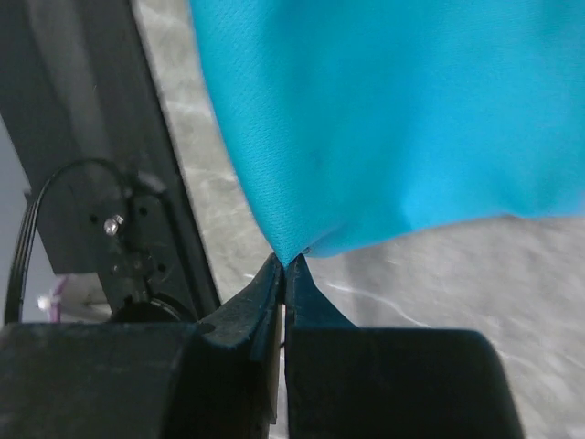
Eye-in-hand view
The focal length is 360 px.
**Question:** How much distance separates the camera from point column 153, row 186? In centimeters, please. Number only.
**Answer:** 23.3

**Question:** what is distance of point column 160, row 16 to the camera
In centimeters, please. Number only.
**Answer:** 20.1

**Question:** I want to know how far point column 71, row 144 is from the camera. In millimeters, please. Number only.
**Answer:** 234

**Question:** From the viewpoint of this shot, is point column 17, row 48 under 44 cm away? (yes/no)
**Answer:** yes

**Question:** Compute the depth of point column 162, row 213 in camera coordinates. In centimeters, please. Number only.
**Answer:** 23.5

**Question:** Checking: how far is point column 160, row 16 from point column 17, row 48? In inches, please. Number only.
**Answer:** 3.9

